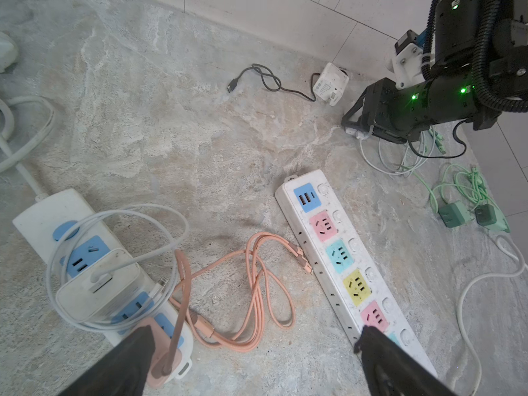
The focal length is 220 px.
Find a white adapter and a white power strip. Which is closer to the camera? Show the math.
White adapter: pixel (330, 85), depth: about 41.8 cm
White power strip: pixel (363, 301), depth: about 28.5 cm
Comparison: 28.5 < 41.8
Closer to the camera: white power strip
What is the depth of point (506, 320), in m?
0.417
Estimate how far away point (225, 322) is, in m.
0.249
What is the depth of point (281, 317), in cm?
27.3
